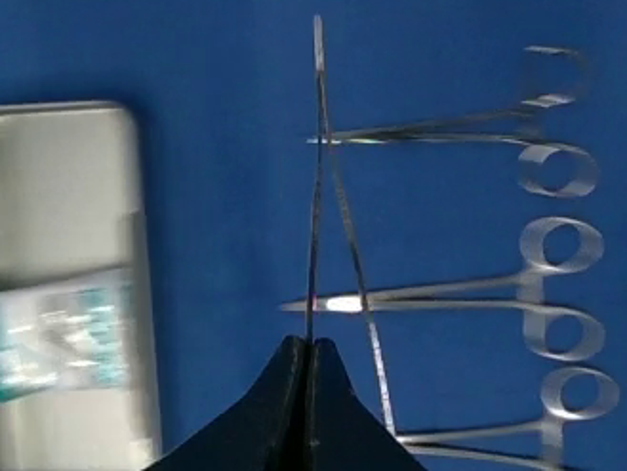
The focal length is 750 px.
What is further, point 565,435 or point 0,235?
point 0,235

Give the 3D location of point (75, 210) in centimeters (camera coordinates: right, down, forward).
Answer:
(-11.5, -1.2, 36.6)

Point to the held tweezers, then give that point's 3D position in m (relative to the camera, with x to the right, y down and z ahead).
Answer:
(317, 185), at (0.002, -0.023, 0.346)

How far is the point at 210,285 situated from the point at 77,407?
0.309 ft

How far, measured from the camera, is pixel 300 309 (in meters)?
0.353

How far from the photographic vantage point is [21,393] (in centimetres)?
35.1

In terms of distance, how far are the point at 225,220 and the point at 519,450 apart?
176 mm

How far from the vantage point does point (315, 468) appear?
0.082 metres

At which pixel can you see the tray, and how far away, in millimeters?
[48,176], 366 millimeters

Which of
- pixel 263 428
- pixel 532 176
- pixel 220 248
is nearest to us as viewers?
pixel 263 428

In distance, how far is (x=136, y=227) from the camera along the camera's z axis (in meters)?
0.360

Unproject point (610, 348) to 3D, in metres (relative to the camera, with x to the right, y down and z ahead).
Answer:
(0.136, 0.051, 0.334)

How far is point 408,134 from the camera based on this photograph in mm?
338

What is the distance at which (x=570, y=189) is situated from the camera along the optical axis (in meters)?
0.330

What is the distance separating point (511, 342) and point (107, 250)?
7.77 inches

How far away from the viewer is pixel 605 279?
13.06 inches

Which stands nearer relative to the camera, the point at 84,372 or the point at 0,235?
the point at 84,372

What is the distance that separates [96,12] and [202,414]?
0.197 meters

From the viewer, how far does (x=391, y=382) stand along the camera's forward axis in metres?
0.349
